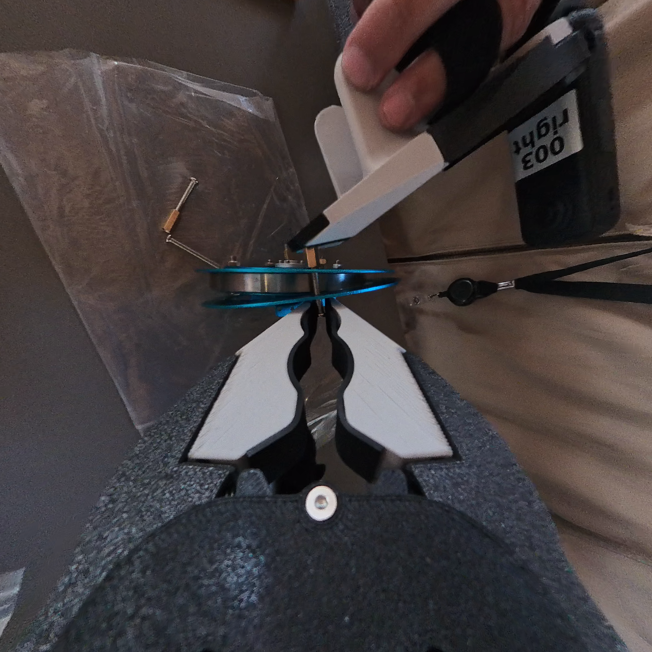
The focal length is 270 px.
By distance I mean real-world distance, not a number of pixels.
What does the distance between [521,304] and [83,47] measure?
0.38 meters

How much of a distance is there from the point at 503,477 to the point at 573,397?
278mm

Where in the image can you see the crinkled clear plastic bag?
(141, 176)

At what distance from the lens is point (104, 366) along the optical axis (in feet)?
0.55

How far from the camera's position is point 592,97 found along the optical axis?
0.14 metres

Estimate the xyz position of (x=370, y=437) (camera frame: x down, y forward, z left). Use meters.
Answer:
(0.028, 0.068, -0.011)

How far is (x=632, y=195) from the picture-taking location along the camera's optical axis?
0.20m

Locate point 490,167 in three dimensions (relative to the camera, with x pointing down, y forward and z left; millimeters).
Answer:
(-152, 263, -158)

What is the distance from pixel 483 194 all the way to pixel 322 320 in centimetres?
20.4

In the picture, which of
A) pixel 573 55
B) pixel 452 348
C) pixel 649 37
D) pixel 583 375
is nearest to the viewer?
pixel 573 55

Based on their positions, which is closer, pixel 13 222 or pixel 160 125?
pixel 13 222

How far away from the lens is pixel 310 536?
0.155 ft

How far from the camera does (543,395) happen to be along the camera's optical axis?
27.3 cm

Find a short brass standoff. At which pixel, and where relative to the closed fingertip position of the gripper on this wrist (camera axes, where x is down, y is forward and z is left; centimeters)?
(310, 257), offset (-1.7, -2.8, 0.7)

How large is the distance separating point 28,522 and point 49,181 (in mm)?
190

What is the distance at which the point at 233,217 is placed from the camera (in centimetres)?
20.7

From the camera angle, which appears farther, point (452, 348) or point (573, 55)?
point (452, 348)

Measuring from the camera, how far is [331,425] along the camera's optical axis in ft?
0.87

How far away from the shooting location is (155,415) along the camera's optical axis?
184mm
